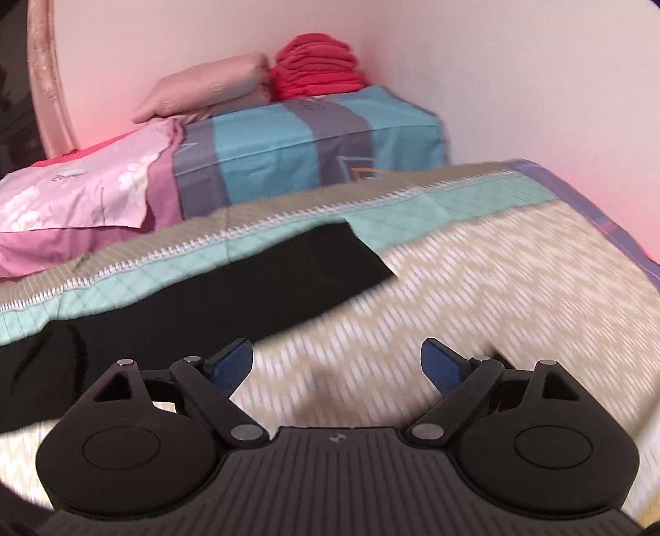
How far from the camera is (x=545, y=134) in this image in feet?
1.681

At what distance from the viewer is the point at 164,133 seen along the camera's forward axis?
814mm

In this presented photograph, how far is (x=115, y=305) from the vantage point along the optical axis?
26.8cm

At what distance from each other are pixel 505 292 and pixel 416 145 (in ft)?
2.361

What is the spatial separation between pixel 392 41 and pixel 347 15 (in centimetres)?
27.3

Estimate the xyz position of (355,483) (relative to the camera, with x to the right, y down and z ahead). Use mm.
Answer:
(3, 37, 44)

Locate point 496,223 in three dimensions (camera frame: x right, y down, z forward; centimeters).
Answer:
(18.2, -5.2, 31.6)

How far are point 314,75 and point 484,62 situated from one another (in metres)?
0.685

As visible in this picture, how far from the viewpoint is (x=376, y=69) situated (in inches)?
43.31

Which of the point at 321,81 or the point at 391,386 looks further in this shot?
the point at 321,81

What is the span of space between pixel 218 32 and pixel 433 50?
0.848m

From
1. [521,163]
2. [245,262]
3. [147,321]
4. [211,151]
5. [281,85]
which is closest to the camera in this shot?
[147,321]

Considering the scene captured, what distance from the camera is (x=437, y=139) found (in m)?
0.849

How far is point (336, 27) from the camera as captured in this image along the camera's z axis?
1.016m

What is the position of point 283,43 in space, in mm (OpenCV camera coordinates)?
(-222, -931, 1015)

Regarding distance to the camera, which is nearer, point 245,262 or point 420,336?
point 420,336

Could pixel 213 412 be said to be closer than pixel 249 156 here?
Yes

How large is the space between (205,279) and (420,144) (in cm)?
77.5

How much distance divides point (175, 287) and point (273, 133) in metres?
0.613

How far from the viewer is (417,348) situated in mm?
219

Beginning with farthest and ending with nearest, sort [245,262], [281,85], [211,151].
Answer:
1. [281,85]
2. [211,151]
3. [245,262]

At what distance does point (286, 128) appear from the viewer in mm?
776

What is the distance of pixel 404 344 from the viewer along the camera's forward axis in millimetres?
225
